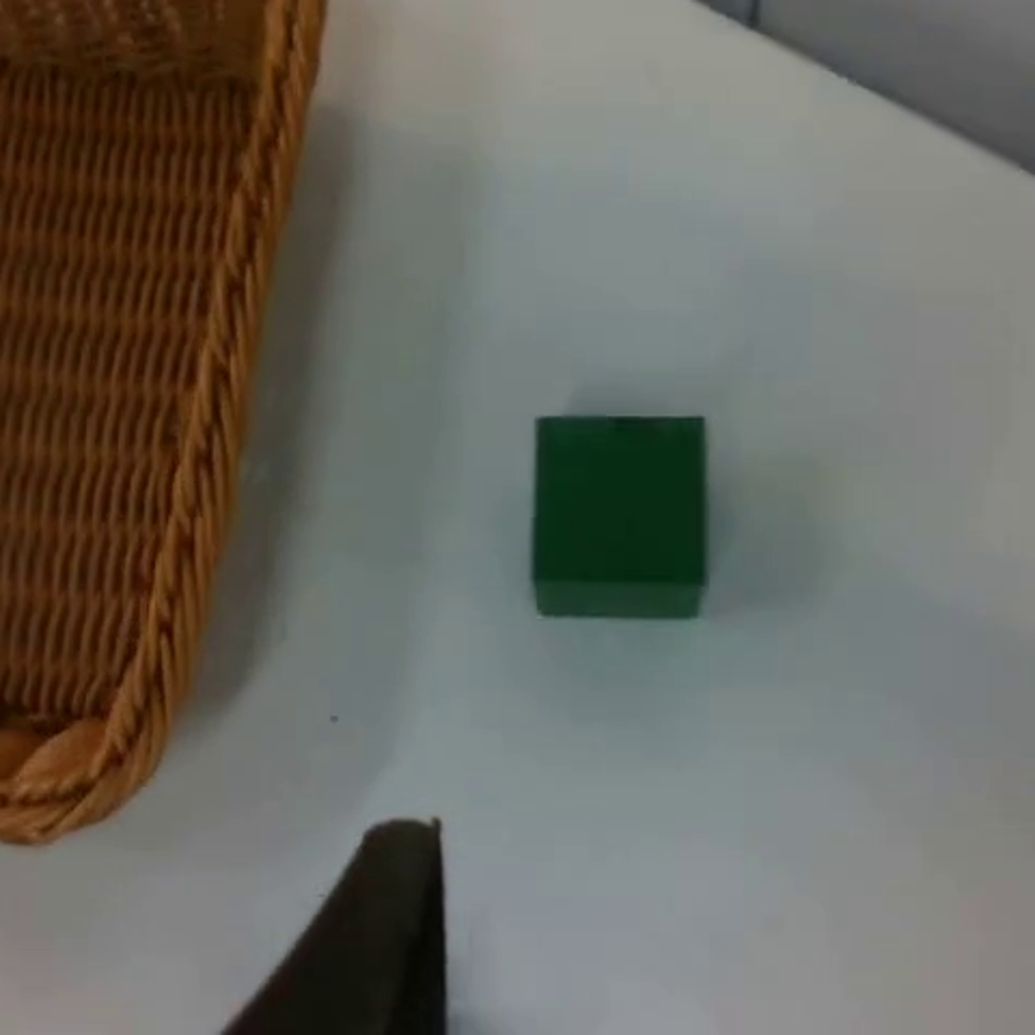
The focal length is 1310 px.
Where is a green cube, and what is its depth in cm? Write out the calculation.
Location: (619, 529)
Endpoints: (619, 417), (619, 615)
Size in the image = 615 − 417 = 198 px
Real size ≈ 6.0 cm
Distance from the camera = focal length × real size / size in the image = 1310 × 6.0 / 198 = 39.7 cm
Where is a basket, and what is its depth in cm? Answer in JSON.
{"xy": [54, 177], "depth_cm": 45.1}
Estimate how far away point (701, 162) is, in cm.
44.4
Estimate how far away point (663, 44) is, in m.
0.46
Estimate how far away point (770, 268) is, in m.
0.43
